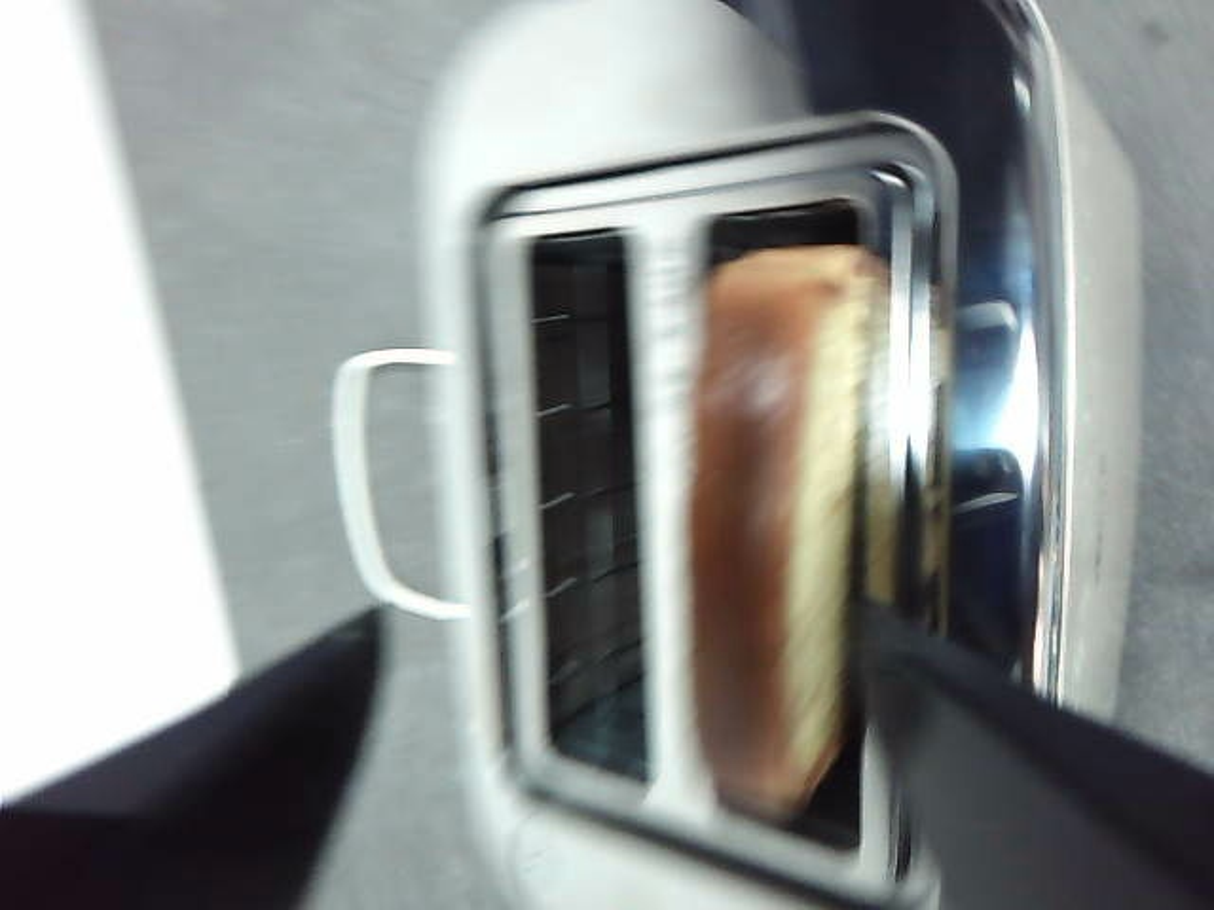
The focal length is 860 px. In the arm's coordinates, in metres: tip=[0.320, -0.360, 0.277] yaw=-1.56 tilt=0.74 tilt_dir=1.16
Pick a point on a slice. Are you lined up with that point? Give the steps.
Slice: at (778, 533)
Spot straight below the gripper: (740, 618)
Error right in the picture: about 0.007 m
Error up in the picture: about 0.016 m
Picture right, in the arm's axes = (cos(yaw), sin(yaw)) = (cos(-1.56), sin(-1.56)) = (0.011, -1.000)
Picture up, in the arm's axes = (-sin(yaw), cos(yaw)) = (1.000, 0.011)
Move = error right * picture right + error up * picture up = 0.007 * (0.011, -1.000) + 0.016 * (1.000, 0.011) = (0.016, -0.007) m
Target = tip + move = (0.320, -0.360) + (0.016, -0.007) = (0.336, -0.367) m
Distance to move = sqrt(0.016^2 + (-0.007)^2) = 0.017 m
Lined up (within 0.02 m)? 0.017 < 0.02, so yes
